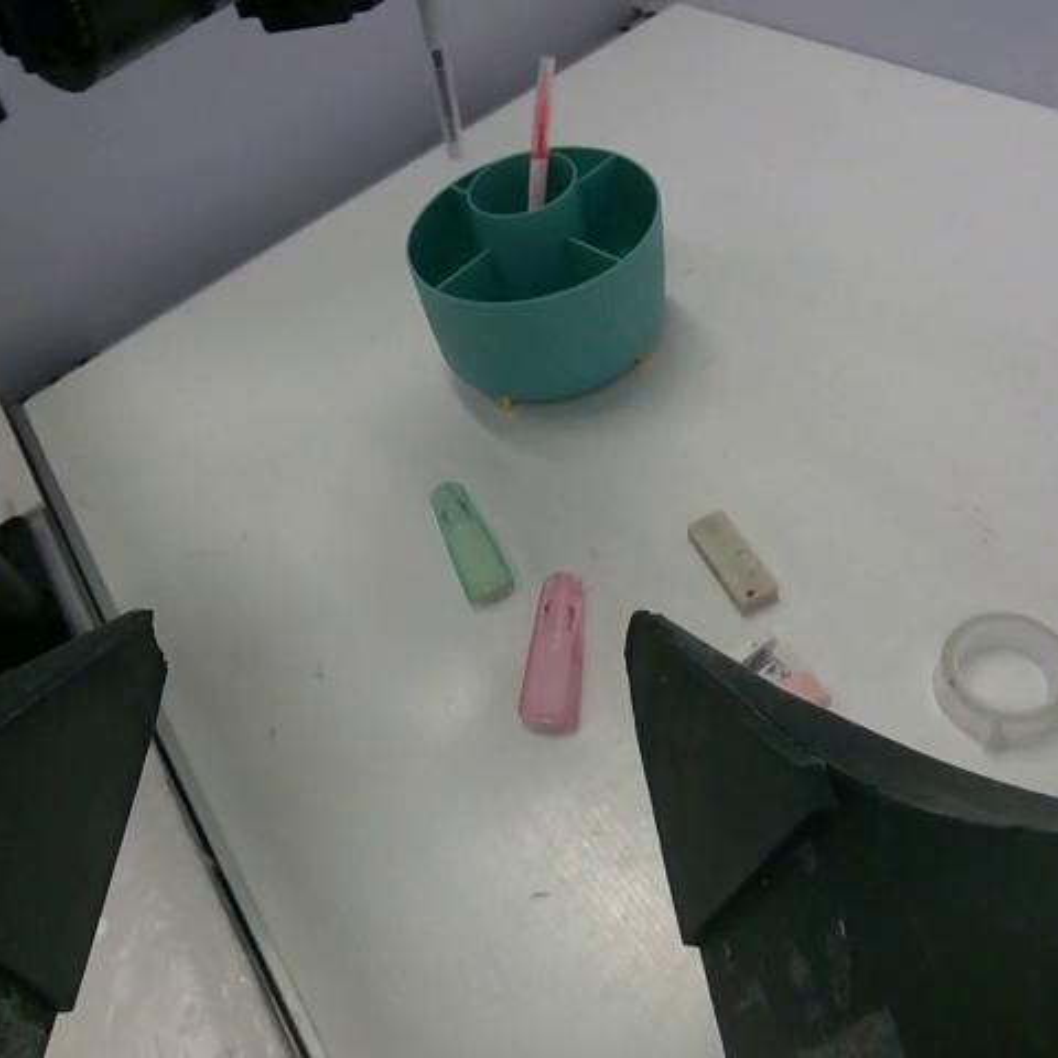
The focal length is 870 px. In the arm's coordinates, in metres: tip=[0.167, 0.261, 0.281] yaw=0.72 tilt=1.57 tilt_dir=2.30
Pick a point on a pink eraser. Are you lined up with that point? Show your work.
Pink eraser: pixel (549, 704)
Where the gripper would land if lowered straight down: (596, 981)
Error right in the image ≈ -0.007 m
Error up in the image ≈ 0.116 m
Image right, in the arm's axes = (cos(yaw), sin(yaw)) = (cos(0.72), sin(0.72)) = (0.752, 0.659)
Image up, in the arm's axes = (-sin(yaw), cos(yaw)) = (-0.659, 0.752)
Move = error right · image right + error up · image up = -0.007 · (0.752, 0.659) + 0.116 · (-0.659, 0.752) = (-0.082, 0.083) m
Target = tip + move = (0.167, 0.261) + (-0.082, 0.083) = (0.085, 0.344) m
Length of the move = √((-0.082)² + 0.083²) = 0.117 m
Lined up (within 0.02 m)? 0.117 ≥ 0.02, so no
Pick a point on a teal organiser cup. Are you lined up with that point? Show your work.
Teal organiser cup: pixel (574, 258)
Where the gripper would land if lowered straight down: (596, 981)
Error right in the image ≈ 0.040 m (measured parallel to the ground, though from here the point appears left of the landing spot)
Error up in the image ≈ 0.346 m
Image right, in the arm's axes = (cos(yaw), sin(yaw)) = (cos(0.72), sin(0.72)) = (0.752, 0.659)
Image up, in the arm's axes = (-sin(yaw), cos(yaw)) = (-0.659, 0.752)
Move = error right · image right + error up · image up = 0.040 · (0.752, 0.659) + 0.346 · (-0.659, 0.752) = (-0.198, 0.287) m
Target = tip + move = (0.167, 0.261) + (-0.198, 0.287) = (-0.031, 0.548) m
Length of the move = √((-0.198)² + 0.287²) = 0.349 m
Lined up (within 0.02 m)? 0.349 ≥ 0.02, so no
